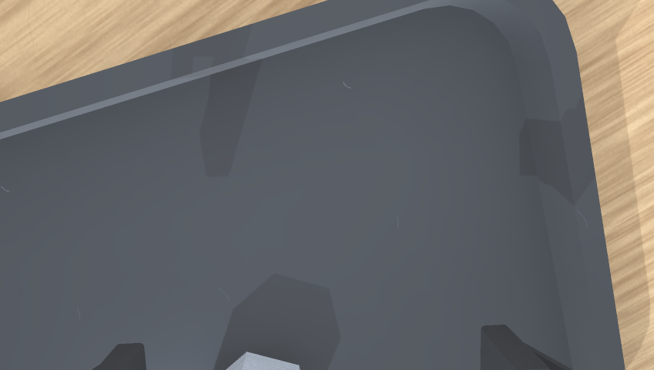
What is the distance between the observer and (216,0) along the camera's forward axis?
125 millimetres

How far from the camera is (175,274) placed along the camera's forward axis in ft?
0.459

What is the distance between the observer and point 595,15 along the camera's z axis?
129 mm

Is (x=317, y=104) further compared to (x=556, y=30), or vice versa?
(x=317, y=104)

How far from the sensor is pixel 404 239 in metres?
0.140

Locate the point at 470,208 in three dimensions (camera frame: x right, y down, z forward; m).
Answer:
(0.046, 0.007, 0.138)

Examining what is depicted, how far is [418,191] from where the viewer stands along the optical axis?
13.6 centimetres

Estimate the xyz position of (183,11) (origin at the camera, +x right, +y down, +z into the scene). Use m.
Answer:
(-0.041, -0.050, 0.125)

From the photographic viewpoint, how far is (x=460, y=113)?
0.131 meters

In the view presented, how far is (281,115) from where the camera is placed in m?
0.130

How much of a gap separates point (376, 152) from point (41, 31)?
104 millimetres

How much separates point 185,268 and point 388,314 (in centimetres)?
6.8

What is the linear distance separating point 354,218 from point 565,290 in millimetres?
72

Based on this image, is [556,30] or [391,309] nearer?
[556,30]

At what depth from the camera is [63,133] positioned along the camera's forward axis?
129 mm

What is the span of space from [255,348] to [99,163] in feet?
0.256
